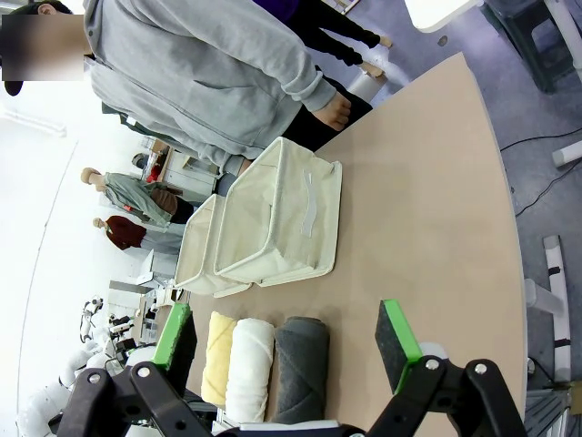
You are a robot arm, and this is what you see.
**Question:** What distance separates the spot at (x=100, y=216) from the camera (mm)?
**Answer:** 5169 millimeters

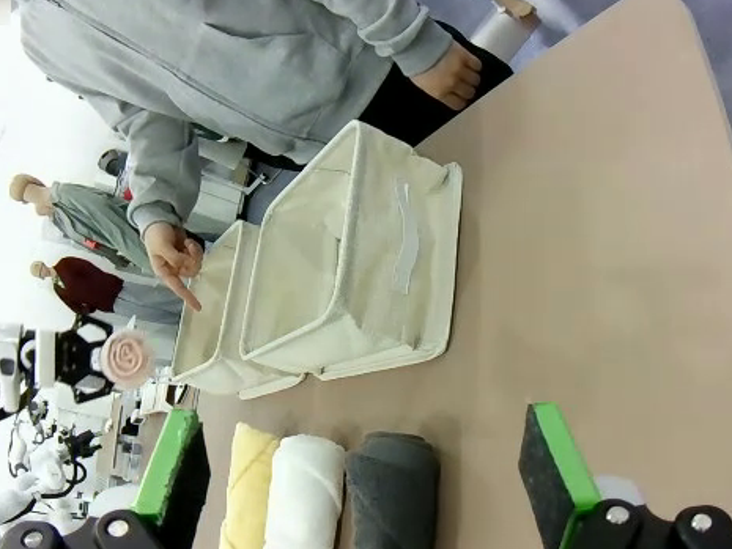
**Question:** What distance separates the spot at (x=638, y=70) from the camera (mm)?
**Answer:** 425 millimeters

